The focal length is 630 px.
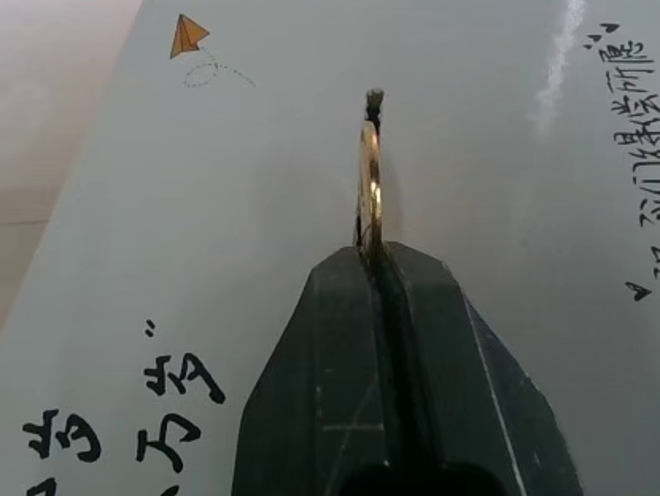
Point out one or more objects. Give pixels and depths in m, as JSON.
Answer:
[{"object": "gold coin", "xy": [369, 185], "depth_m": 0.091}]

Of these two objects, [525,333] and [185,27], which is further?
[185,27]

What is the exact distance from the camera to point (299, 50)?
147mm

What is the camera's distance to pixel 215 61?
149 mm

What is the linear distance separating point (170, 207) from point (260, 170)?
0.019 metres

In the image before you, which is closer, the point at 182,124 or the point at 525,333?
the point at 525,333

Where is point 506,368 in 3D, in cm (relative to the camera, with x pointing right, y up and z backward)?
(1.9, -1.3, -6.8)

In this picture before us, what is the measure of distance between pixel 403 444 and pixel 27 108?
0.323 m

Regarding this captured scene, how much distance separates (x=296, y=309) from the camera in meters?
0.076

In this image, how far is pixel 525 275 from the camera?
108 millimetres

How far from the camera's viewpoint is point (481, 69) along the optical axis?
0.450ft

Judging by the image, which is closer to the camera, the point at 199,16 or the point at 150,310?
the point at 150,310

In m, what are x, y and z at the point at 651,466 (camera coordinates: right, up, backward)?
(0.046, -0.031, -0.090)

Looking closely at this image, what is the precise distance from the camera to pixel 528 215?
11.4cm

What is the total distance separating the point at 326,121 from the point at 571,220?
53 mm

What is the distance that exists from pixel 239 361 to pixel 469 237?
4.6cm

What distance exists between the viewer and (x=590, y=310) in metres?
0.103

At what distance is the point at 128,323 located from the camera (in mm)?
107
